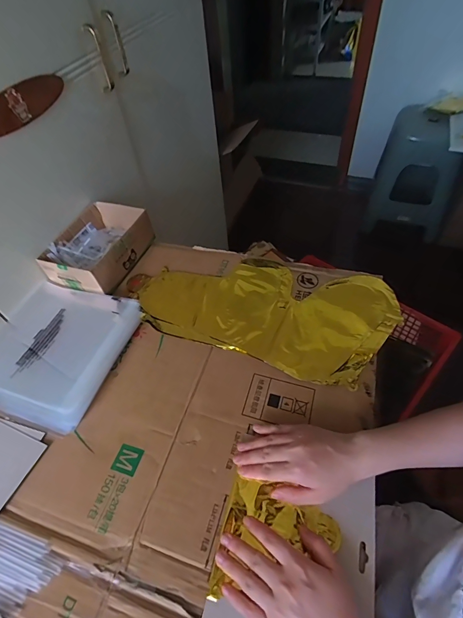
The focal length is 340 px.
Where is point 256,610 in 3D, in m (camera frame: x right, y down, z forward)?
(0.025, 0.296, 0.333)

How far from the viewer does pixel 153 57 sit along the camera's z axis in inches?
40.58

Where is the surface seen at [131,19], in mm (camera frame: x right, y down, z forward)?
(-284, -819, 958)

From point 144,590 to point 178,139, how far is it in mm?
1275

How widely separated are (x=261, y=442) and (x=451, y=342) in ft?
2.29

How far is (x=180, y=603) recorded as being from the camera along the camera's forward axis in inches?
13.83

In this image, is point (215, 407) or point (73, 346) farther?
point (73, 346)

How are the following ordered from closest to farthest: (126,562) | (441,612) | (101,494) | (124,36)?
(441,612), (126,562), (101,494), (124,36)

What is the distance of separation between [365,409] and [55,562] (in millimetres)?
419

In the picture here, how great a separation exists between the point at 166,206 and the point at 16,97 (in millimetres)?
903

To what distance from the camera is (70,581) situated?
367mm

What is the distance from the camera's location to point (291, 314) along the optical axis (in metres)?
0.57

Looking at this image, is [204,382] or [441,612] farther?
[204,382]

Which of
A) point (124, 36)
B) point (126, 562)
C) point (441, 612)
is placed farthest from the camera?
point (124, 36)

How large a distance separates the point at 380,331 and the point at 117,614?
49.4 cm

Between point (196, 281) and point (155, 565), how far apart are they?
421mm

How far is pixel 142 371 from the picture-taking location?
520mm

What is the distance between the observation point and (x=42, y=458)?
451mm

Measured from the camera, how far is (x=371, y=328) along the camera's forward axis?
54.9 cm

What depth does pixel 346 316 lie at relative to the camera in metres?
0.57

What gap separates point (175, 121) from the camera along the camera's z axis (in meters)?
1.19

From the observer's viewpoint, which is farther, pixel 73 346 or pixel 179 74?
pixel 179 74

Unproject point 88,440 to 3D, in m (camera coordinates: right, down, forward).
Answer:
(-0.196, 0.180, 0.463)
